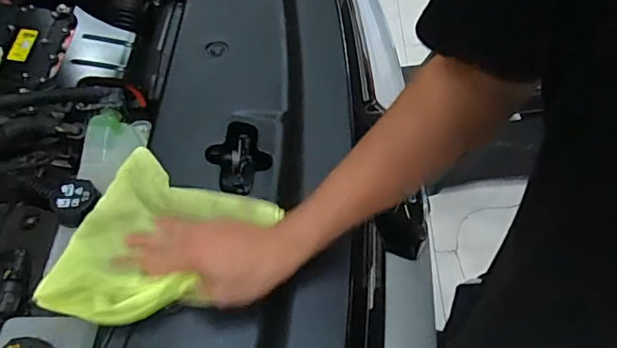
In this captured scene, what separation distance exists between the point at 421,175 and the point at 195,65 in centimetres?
38.9

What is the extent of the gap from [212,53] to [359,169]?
0.348 meters

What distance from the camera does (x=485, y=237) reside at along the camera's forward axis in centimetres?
151.6

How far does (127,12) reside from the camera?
0.993 m

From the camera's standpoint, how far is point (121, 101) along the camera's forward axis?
709 millimetres

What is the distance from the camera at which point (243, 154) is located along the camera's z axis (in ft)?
2.151

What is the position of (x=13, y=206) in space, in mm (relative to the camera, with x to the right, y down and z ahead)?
(-413, 46, 743)

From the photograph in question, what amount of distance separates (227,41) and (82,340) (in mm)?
423

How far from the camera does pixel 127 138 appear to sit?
696 mm

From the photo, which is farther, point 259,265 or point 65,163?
point 65,163

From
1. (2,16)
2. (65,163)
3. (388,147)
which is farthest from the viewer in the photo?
(2,16)

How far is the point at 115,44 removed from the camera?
85.7 cm

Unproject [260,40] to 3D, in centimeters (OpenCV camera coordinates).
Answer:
(-7.1, -20.0, 77.6)

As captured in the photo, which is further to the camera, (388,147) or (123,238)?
(123,238)

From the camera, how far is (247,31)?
2.557 ft

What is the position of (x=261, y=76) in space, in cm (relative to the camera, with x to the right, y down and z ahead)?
(-6.9, -14.4, 76.2)

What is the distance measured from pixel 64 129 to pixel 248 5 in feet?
1.080

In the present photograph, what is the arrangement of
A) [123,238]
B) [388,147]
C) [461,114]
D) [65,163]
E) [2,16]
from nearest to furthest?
[461,114] < [388,147] < [123,238] < [65,163] < [2,16]

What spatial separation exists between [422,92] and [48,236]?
0.559 meters

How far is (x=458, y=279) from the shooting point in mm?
1470

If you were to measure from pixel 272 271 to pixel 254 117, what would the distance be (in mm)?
243

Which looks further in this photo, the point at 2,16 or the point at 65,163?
the point at 2,16

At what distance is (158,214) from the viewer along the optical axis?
543mm
